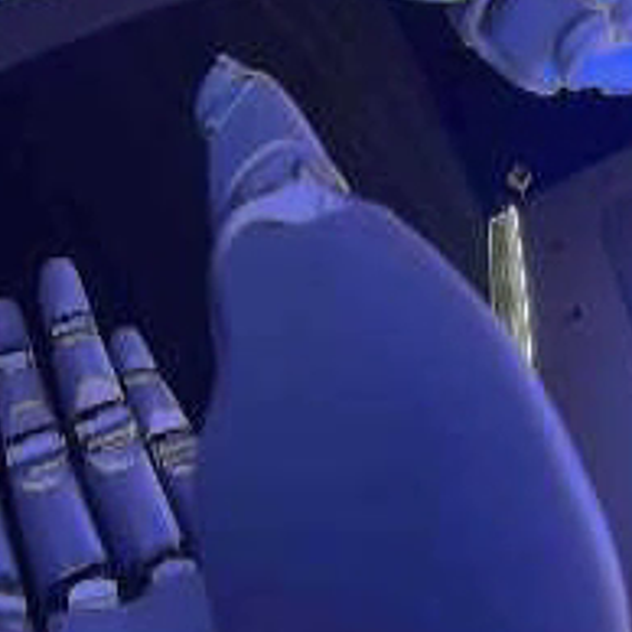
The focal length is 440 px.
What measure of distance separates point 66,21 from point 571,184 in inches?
127.40

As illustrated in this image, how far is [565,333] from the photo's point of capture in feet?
7.160

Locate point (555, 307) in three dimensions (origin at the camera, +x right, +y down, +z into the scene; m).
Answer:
(1.358, -0.031, 2.308)

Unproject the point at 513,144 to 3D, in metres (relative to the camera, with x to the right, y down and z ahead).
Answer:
(1.387, -0.938, 2.830)

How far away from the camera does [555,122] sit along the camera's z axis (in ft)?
8.901

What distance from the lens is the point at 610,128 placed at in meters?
2.644

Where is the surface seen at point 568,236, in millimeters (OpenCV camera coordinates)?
(1609, -393, 2546)

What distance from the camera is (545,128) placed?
2.740m

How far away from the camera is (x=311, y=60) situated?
4.992 feet

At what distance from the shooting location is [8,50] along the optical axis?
0.237 m

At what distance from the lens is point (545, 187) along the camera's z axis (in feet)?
9.429

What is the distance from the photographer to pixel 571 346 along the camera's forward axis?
2.125 m

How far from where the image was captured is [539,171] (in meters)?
2.843
